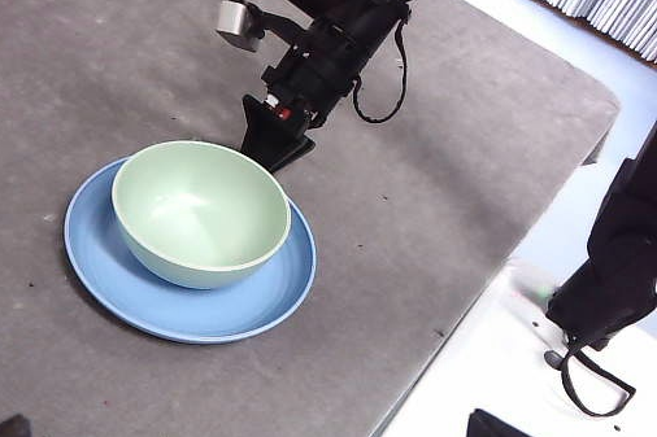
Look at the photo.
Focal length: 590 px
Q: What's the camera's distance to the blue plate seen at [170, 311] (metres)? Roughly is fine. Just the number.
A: 0.44
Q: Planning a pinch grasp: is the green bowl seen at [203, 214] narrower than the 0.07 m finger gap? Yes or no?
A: no
